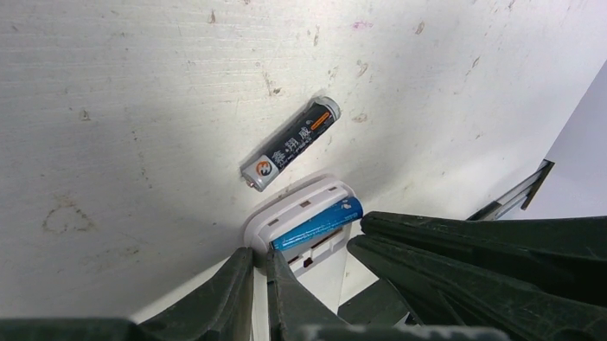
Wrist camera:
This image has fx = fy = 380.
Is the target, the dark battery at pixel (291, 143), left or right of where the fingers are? right
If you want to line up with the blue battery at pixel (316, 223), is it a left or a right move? right
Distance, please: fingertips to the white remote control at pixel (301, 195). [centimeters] 3.0
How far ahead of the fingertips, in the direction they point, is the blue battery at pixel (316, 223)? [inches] 0.6
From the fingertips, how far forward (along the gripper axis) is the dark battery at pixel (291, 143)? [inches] 0.8
